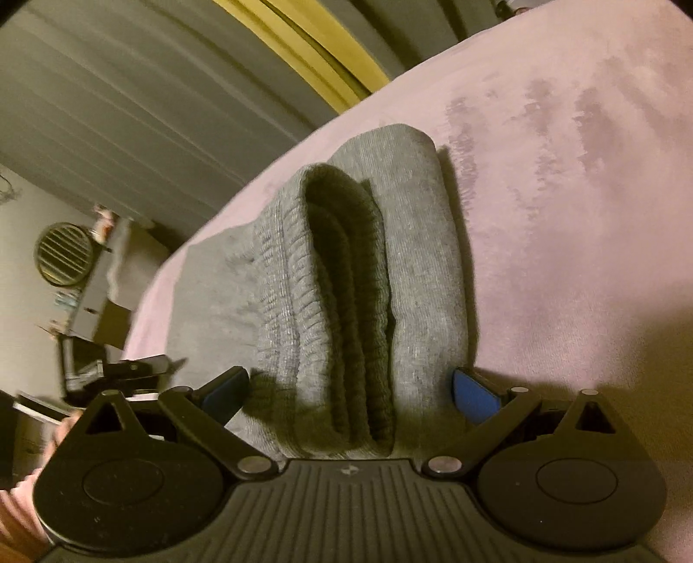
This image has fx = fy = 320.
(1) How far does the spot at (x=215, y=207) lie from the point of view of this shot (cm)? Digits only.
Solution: 156.8
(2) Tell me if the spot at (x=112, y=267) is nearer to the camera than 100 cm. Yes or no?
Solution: No
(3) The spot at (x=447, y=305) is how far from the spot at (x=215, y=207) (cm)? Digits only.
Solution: 168.4
